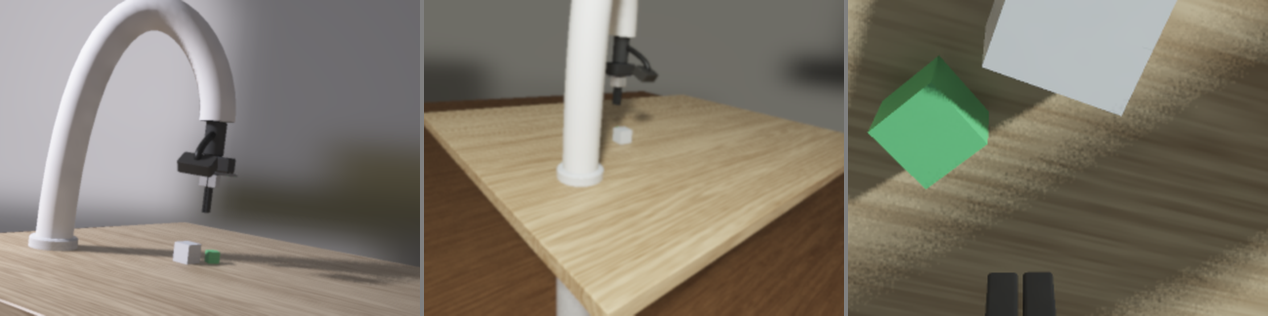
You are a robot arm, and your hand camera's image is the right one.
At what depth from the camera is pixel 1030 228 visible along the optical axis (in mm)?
204

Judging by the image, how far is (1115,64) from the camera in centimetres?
14.3

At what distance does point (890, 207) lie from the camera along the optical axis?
0.643ft

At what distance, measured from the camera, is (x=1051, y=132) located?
0.618 ft

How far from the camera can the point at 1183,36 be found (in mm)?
178

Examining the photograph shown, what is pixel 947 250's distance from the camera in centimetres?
20.5

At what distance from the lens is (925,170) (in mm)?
166

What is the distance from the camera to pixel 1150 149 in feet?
0.636

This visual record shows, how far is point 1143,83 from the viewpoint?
0.603 ft
